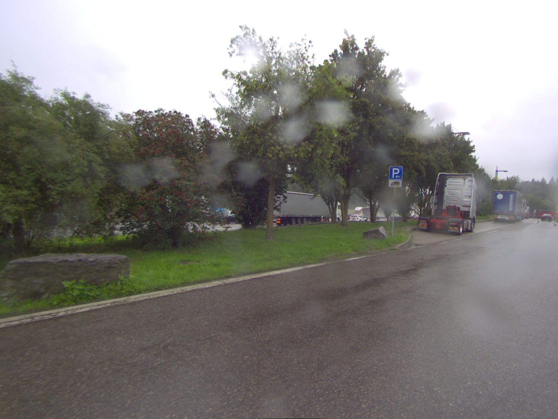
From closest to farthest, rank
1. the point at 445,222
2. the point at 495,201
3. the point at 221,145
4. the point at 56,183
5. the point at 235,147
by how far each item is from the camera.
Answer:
1. the point at 56,183
2. the point at 221,145
3. the point at 235,147
4. the point at 445,222
5. the point at 495,201

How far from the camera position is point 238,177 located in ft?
55.3

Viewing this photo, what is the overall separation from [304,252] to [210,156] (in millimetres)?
5032

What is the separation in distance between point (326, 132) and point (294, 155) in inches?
50.5

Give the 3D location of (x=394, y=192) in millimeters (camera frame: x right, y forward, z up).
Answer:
(11589, 33717, 1595)

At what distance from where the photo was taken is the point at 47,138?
7.86 meters

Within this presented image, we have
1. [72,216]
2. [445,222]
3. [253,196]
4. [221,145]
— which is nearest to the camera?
[72,216]

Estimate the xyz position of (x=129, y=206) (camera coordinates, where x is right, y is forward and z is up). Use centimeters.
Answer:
(-459, 1082, 9)

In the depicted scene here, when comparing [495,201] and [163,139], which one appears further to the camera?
[495,201]

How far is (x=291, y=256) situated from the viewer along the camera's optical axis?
9.25 m

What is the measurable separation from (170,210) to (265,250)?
3.68m

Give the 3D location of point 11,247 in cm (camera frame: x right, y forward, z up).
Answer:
(-644, 858, -88)

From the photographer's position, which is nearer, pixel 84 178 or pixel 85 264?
pixel 85 264

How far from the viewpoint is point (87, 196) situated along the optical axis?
27.2ft

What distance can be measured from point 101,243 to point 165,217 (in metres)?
2.24

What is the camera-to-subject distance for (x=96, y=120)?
9.32 m

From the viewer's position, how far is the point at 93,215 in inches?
370

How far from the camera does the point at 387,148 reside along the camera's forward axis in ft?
60.3

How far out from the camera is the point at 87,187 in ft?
28.1

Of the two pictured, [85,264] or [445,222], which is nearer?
[85,264]

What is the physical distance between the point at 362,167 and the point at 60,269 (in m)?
16.9

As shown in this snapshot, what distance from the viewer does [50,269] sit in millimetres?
5186

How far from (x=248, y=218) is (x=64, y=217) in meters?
9.79
